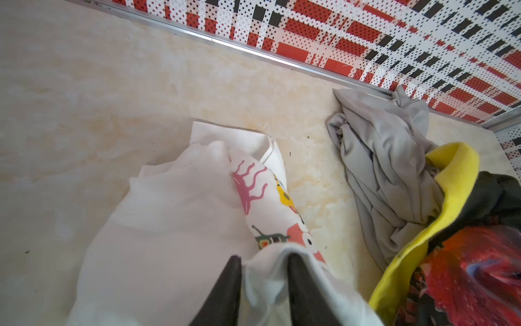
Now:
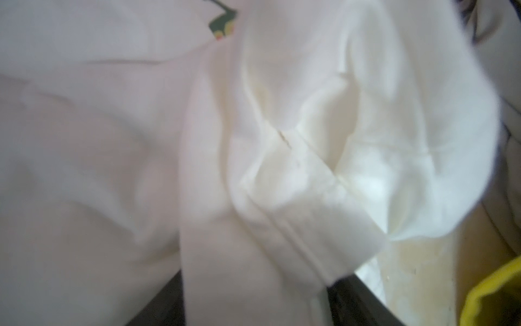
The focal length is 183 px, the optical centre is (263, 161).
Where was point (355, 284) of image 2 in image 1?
on the gripper
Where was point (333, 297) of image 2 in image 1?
on the gripper
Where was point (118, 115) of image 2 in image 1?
[131, 213]
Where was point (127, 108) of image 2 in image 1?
[138, 209]
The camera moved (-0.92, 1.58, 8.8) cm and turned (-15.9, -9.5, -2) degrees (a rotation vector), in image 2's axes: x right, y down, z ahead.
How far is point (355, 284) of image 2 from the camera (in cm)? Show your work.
Same point in image 1: it moves with the camera, so can't triangulate
Depth ~ 6.8 cm
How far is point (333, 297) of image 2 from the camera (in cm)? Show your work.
Same point in image 1: it moves with the camera, so can't triangulate
Depth ~ 7.2 cm
